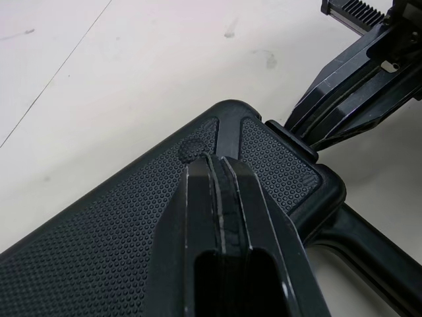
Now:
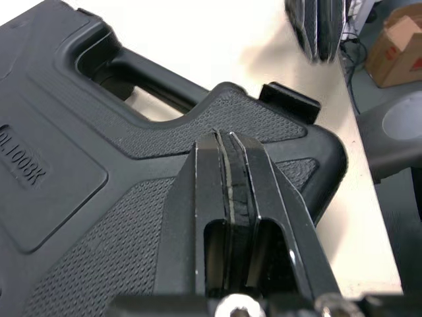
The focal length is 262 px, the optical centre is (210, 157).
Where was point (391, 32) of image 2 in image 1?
out of view
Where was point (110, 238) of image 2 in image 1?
moved
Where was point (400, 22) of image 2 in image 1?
out of view
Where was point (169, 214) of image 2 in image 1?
on the gripper
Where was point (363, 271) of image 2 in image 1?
out of view
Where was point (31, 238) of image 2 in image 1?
out of view
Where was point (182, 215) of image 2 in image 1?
on the gripper
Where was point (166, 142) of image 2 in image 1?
moved
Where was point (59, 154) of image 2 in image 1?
out of view
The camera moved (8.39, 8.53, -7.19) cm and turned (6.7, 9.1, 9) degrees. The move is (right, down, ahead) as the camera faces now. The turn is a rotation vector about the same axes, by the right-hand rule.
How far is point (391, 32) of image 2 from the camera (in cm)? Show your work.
Match in image 1: out of view, so can't triangulate
Depth by eye ≈ 92.4 cm
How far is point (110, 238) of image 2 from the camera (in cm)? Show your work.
Match in image 1: it moved, so can't triangulate
Depth by eye ≈ 8.8 cm
